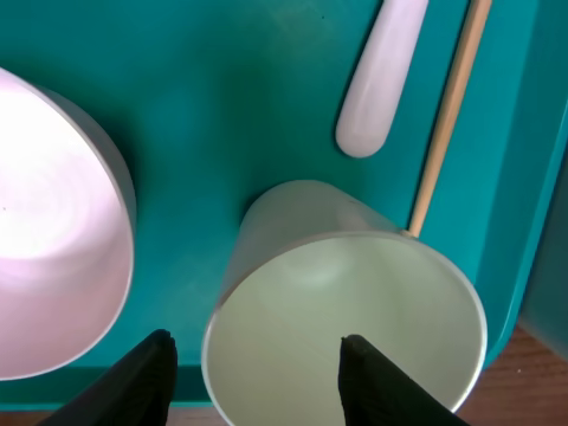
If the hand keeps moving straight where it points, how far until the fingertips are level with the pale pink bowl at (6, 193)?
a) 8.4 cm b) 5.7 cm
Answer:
a
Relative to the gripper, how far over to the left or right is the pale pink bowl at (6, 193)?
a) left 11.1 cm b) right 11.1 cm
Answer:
a
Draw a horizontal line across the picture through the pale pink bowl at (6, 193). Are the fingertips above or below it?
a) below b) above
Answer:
a
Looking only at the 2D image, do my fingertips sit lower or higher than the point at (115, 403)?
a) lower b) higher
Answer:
b
